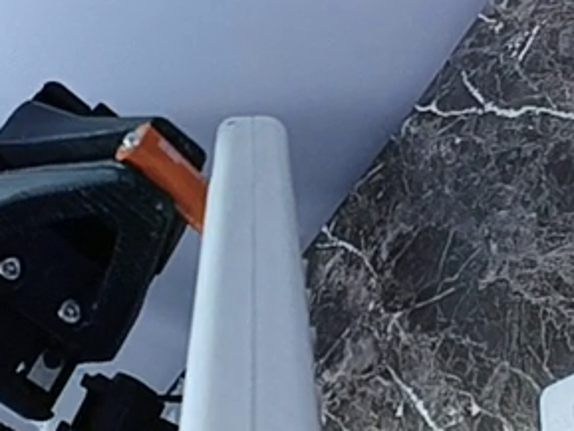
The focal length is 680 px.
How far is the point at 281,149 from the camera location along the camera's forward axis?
5.51 inches

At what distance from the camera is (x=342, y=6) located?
0.694 meters

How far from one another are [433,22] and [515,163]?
0.282 m

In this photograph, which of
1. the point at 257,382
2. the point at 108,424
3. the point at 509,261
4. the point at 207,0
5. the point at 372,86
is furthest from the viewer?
the point at 372,86

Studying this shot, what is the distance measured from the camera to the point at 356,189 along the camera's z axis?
2.337ft

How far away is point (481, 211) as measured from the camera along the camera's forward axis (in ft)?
1.636

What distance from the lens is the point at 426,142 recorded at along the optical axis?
63.4cm

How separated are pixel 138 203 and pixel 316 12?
0.587 m

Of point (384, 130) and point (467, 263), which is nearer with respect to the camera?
point (467, 263)

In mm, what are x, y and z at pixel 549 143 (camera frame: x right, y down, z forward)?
(190, -49, 466)

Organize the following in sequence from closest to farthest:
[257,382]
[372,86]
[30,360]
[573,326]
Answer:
[257,382] → [30,360] → [573,326] → [372,86]

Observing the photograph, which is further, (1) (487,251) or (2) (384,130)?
(2) (384,130)

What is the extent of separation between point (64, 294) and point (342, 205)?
1.802 ft

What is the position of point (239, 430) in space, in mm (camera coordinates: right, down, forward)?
(-5, 24, 73)

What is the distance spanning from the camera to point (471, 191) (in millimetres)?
526

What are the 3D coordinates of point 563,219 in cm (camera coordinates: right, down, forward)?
(17.7, 0.5, 41.3)

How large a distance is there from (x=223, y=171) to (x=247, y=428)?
0.215 feet

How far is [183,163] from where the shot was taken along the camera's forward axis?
0.146m

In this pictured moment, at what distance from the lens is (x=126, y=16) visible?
66.3 centimetres

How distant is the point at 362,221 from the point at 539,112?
8.68 inches

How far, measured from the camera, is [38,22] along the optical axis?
64.9 centimetres

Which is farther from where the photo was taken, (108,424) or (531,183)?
(108,424)

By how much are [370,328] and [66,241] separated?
1.287 ft
